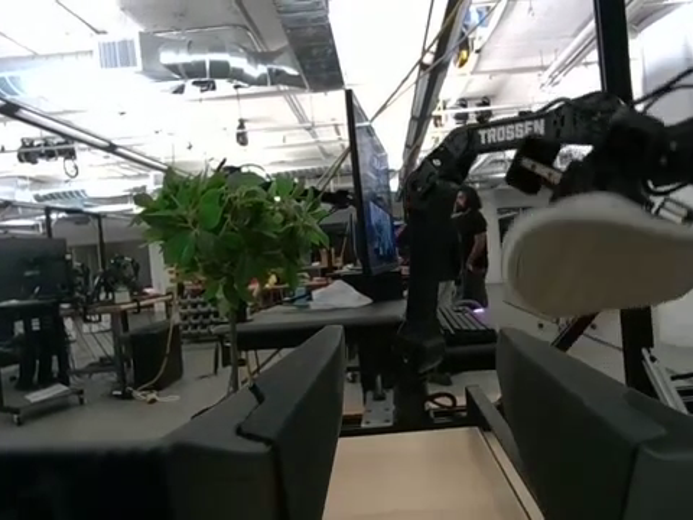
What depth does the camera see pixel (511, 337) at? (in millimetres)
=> Depth: 95 mm.
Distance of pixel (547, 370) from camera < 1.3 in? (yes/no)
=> No.
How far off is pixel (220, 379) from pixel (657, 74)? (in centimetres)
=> It comes to 365.3 cm.
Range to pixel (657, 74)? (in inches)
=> Around 115.9 in.
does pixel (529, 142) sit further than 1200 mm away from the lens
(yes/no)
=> No.
